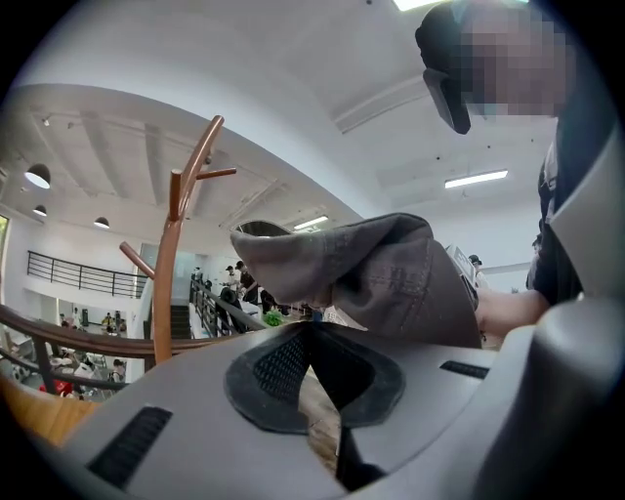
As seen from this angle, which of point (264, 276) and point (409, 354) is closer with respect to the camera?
point (409, 354)

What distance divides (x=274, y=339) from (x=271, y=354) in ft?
0.04

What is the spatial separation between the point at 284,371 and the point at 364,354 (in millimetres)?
49

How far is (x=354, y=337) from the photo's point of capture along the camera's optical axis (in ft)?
0.26

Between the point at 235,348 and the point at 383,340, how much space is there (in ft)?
0.27

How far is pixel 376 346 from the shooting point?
0.07 m

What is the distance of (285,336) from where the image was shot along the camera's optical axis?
82 mm

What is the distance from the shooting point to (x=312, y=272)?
0.267 feet

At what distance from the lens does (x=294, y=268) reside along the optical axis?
82 mm

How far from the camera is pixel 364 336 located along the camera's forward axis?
0.258 feet

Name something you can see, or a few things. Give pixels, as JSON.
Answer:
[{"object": "coat rack", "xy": [168, 284]}]

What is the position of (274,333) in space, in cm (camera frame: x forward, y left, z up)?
(8.5, 2.4, -5.4)

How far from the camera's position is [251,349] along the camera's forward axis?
0.215 feet

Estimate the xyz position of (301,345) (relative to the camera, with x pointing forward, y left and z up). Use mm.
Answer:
(90, 7, -66)

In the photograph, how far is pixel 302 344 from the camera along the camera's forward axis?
9.1 centimetres

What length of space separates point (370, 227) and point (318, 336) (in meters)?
0.08
